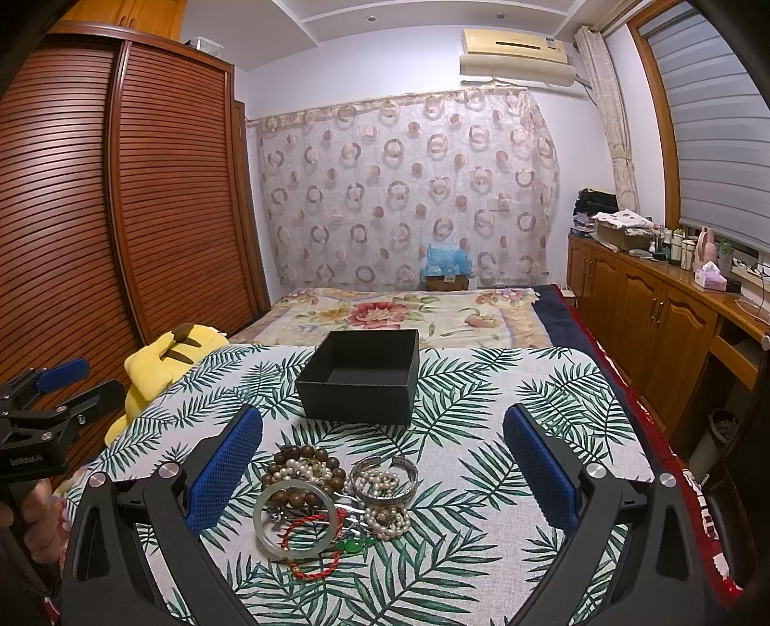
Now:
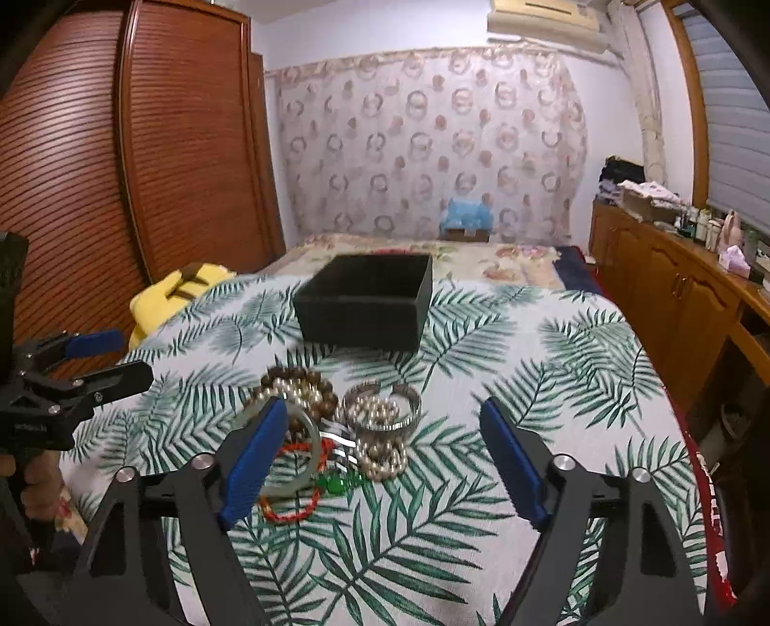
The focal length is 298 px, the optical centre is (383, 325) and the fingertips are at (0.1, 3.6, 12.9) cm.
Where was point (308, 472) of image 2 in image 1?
[328, 537]
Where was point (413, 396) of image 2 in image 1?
[410, 467]
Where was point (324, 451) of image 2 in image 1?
[339, 520]
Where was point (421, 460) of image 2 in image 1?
[421, 520]
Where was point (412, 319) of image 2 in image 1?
[404, 399]
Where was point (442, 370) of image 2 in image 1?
[434, 440]
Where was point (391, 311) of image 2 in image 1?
[386, 392]
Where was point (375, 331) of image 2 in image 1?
[371, 409]
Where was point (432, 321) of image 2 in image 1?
[421, 393]
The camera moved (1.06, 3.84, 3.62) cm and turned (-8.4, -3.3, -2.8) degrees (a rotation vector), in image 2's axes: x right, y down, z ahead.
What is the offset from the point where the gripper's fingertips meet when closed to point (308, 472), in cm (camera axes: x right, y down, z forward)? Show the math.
Same point in image 1: (328, 537)
Lens distortion: too large to triangulate
Estimated depth ≈ 17.3 cm
Right of the camera ≈ -4.9 cm
Down from the camera ≈ 9.6 cm
From the fingertips = (right, down, depth) - fingertips = (-4.9, 9.6, 17.3) - (0.1, 3.6, 12.9) = (-5.0, 6.0, 4.4) cm
Is that point where the fingertips would close? no
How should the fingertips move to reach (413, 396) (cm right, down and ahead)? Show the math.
Same point in image 1: (410, 467)
Lens distortion: too large to triangulate
Estimated depth ≈ 23.5 cm
Right of the camera ≈ 2.5 cm
Down from the camera ≈ 5.8 cm
From the fingertips = (right, down, depth) - fingertips = (2.5, 5.8, 23.5) - (0.1, 3.6, 12.9) = (2.4, 2.2, 10.6) cm
Is that point where the fingertips would close? no
